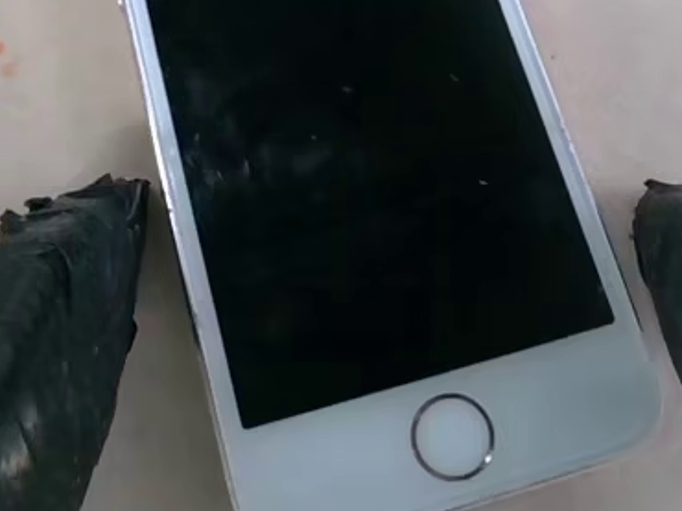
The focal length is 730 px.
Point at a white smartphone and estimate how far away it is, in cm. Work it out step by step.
Pixel: (351, 135)
Opposite edges: (159, 173), (547, 76)
Apparent span = sqrt((547 - 159)^2 + (173 - 76)^2) = 400 px
True span ≈ 5.5 cm
Depth = focal length * true span / apparent span = 730 * 5.5 / 400 = 10.0 cm
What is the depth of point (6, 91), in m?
0.112
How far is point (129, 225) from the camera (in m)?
0.093
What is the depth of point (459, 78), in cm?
10.2
